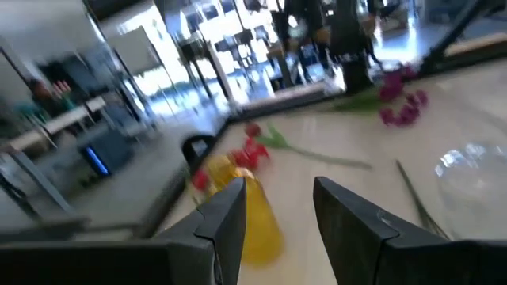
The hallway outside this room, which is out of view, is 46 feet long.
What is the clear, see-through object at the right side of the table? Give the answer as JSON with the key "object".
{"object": "glass vase"}
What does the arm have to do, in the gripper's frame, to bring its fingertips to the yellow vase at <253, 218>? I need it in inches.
0.5 inches to the left / 4.4 inches down / 5.3 inches forward
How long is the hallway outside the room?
46 feet
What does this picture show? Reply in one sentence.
A dark two-fingered gripper is held over a pale tabletop with flowers and vases on it, in a bright room seen at a tilt.
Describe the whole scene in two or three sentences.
The view is tilted and a bit blurry, looking past two black gripper fingers at a light-coloured table. Red and purple flowers with green stems lie on the table, near a yellow container and a clear glass one. Behind it is a room with furniture and large bright windows.
